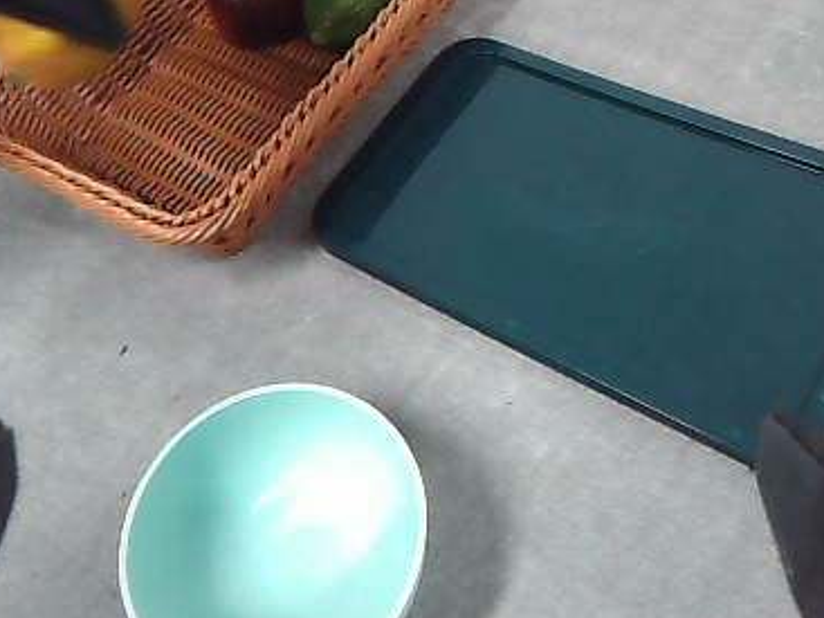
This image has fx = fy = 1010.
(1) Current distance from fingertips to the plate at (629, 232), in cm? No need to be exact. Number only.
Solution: 39
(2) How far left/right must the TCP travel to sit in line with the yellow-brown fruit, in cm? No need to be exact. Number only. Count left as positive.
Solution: +16
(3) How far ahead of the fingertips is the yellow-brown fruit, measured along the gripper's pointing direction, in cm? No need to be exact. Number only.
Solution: 35
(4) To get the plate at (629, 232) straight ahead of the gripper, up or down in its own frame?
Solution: down
